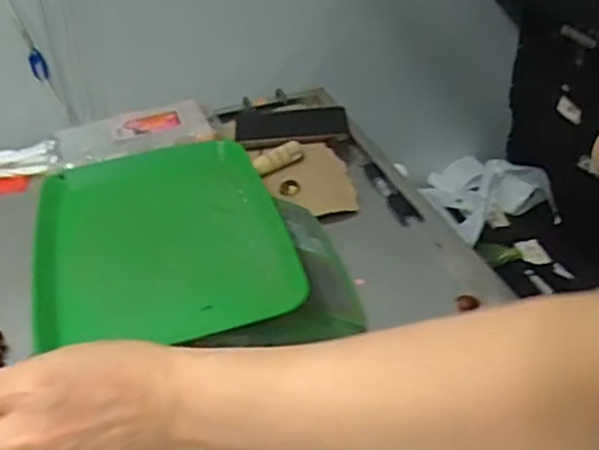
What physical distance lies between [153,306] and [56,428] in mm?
247

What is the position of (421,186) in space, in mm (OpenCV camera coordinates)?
(247, -77, 1307)

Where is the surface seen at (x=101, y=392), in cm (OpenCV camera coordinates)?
(-9.5, 8.0, 30.7)

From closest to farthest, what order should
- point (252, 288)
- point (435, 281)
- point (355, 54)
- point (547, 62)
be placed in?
point (252, 288)
point (435, 281)
point (547, 62)
point (355, 54)

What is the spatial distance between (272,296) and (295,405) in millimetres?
230

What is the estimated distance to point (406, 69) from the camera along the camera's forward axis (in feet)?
4.105

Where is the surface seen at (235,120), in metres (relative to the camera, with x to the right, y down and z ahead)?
(-0.094, -0.153, 0.943)

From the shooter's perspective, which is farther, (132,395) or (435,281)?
(435,281)

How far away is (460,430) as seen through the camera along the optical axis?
0.851ft

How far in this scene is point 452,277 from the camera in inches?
27.92

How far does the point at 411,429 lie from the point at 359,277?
43.8 cm

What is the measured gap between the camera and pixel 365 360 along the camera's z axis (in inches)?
11.16

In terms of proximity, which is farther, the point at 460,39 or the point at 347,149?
the point at 460,39

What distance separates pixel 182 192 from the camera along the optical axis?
663 mm

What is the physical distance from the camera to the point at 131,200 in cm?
64.7

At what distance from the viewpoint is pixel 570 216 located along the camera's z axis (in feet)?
3.657

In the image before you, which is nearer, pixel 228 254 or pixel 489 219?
pixel 228 254

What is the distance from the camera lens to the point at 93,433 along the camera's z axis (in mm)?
305

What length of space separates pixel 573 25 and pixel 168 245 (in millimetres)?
761

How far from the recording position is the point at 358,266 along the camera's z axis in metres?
0.725

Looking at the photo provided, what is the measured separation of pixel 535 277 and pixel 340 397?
850 mm

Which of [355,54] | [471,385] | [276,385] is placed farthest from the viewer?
[355,54]

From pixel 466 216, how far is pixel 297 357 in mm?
955
